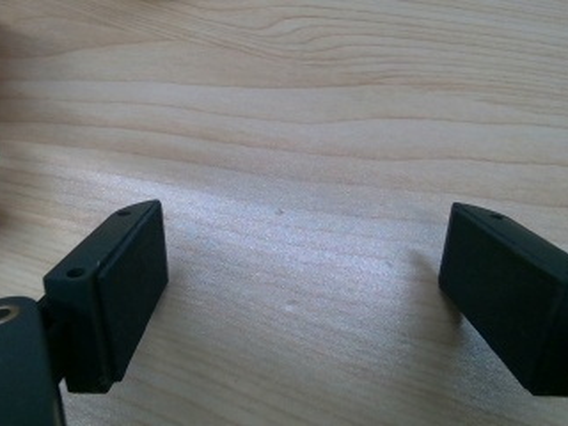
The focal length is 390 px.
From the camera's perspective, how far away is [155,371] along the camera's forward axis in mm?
90

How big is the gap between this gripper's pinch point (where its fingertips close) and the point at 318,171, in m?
0.021

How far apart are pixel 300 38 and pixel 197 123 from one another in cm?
5.5

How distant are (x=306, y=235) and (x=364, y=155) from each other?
0.034 metres

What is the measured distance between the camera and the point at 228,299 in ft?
0.325

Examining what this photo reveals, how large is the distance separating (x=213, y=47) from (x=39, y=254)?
0.093 meters

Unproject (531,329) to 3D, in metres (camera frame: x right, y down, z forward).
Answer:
(0.041, 0.019, 0.065)

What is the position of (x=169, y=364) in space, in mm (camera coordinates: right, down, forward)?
(-27, 36, 91)

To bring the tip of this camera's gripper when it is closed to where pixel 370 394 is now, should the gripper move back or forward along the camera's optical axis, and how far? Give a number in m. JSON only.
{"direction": "back", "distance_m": 0.023}

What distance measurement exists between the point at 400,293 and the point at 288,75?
0.275 ft

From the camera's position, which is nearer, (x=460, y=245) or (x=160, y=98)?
(x=460, y=245)

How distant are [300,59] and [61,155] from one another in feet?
0.289

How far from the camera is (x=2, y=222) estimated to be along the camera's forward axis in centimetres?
10.7

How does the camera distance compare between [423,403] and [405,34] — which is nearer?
[423,403]

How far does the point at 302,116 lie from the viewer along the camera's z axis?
0.129 m

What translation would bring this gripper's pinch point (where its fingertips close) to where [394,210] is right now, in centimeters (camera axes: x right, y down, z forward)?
(2.7, -0.7, 0.0)

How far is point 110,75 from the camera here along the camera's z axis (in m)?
0.135

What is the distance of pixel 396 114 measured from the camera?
130mm

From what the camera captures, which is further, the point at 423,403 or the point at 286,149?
the point at 286,149

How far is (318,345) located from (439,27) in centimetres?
13.1

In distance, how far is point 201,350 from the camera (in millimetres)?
93

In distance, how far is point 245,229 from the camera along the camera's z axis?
10.9 centimetres

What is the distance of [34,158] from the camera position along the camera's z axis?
4.63 inches

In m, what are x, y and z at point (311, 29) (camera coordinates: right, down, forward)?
(0.011, -0.071, 0.149)

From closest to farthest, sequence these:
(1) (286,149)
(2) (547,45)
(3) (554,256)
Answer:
(3) (554,256), (1) (286,149), (2) (547,45)

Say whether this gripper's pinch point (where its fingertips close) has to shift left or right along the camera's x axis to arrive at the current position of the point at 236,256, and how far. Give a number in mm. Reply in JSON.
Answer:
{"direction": "left", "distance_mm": 18}

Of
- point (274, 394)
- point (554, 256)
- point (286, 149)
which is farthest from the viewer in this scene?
point (286, 149)
